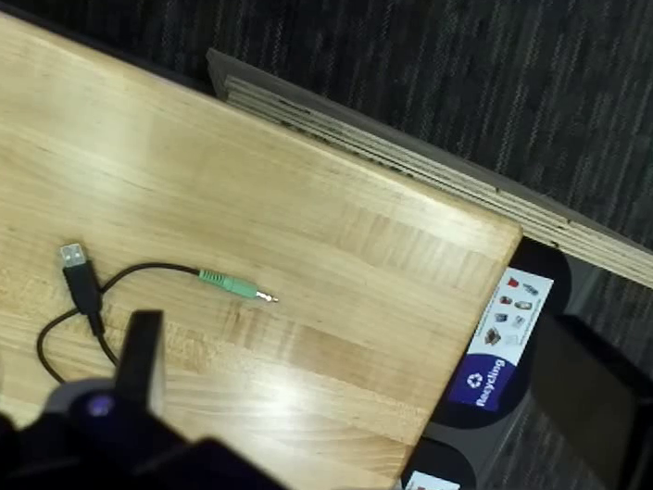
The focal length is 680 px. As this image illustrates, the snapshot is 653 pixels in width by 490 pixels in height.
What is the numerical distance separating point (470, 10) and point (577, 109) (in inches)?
12.07

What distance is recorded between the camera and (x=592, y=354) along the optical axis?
14.5cm

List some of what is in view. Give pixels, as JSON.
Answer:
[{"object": "label", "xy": [500, 337]}]

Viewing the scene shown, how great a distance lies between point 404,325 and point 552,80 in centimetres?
116.6

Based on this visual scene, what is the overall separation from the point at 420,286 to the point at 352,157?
9.0 cm

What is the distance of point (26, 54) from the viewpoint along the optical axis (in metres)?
0.344

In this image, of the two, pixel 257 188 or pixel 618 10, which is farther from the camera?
pixel 618 10

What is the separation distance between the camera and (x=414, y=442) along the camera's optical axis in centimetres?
45.0

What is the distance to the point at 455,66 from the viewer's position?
140.9cm

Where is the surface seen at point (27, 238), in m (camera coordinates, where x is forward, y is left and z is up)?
(0.367, 0.169, 0.004)

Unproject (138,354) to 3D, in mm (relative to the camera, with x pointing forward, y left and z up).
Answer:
(128, 36, -21)

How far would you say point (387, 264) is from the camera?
416 millimetres

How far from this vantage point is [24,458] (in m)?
0.101

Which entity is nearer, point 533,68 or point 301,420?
point 301,420

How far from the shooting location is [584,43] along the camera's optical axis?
144.9cm

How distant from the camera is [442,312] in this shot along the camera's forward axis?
43.1 centimetres

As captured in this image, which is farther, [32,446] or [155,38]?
[155,38]

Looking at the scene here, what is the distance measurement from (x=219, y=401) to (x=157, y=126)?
0.172m
